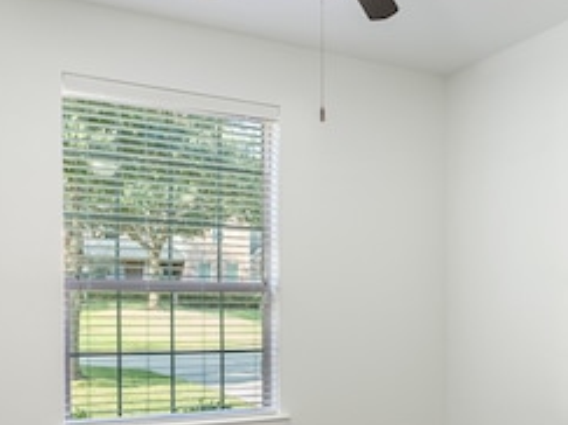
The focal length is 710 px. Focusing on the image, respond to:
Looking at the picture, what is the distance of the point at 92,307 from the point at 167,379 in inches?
21.1

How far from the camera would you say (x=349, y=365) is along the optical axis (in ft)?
13.1

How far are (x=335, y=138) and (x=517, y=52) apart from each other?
1.11 metres

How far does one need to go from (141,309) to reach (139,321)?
6cm

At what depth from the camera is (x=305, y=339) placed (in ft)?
12.8

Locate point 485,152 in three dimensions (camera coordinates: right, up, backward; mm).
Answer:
(1193, 332, -4194)

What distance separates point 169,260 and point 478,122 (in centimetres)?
201

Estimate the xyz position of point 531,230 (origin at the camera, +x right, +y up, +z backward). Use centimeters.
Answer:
(136, -11, -380)

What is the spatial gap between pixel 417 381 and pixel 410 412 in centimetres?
19

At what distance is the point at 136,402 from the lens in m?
3.52

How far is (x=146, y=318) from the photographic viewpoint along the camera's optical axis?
3599 millimetres

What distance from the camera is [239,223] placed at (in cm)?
388

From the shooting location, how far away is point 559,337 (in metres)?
3.55

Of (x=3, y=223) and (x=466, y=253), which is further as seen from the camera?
(x=466, y=253)

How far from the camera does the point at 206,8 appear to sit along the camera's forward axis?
11.9 feet

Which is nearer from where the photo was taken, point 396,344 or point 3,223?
point 3,223

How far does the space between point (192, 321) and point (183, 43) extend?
1.43 metres

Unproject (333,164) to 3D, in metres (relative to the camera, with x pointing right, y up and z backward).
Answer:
(0.29, 0.25, -4.12)

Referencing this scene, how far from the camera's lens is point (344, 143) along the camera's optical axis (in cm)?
417

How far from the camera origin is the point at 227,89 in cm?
388
